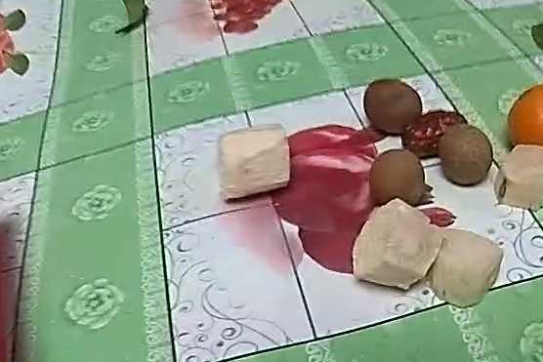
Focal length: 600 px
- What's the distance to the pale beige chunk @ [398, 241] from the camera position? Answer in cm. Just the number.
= 18.2
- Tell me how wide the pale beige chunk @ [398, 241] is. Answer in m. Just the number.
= 0.026
